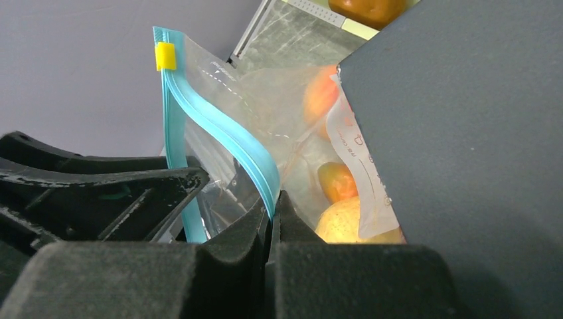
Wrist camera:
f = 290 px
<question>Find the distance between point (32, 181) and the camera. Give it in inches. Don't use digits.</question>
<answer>Six inches</answer>
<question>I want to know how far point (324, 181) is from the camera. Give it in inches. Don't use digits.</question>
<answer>Eleven inches</answer>
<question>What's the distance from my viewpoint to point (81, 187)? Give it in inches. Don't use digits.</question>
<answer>Six inches</answer>
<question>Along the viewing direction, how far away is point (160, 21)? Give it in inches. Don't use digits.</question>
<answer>Seventeen inches</answer>
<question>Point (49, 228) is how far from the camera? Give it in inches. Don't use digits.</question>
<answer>Six inches</answer>
